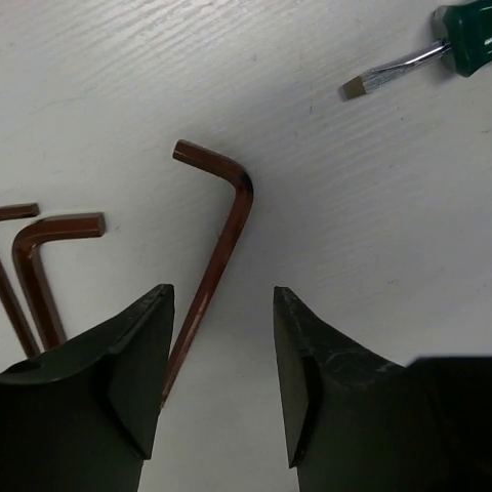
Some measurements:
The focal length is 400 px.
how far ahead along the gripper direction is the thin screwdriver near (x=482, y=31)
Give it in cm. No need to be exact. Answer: I'd say 6 cm.
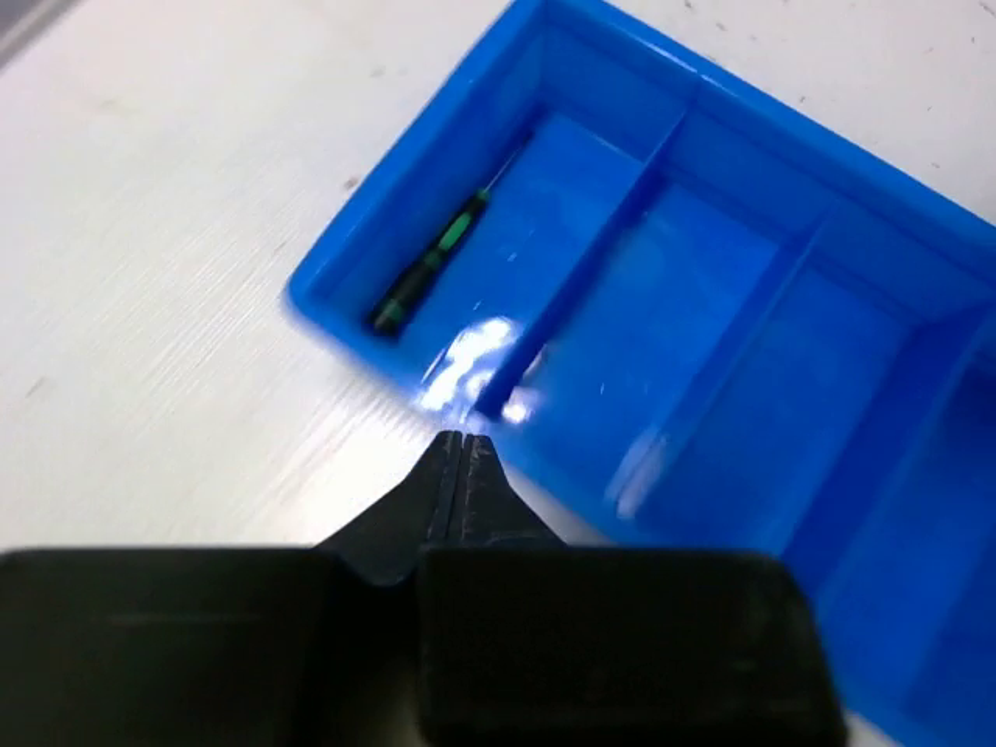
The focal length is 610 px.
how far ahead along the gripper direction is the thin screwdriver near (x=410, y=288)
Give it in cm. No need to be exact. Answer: I'd say 16 cm.
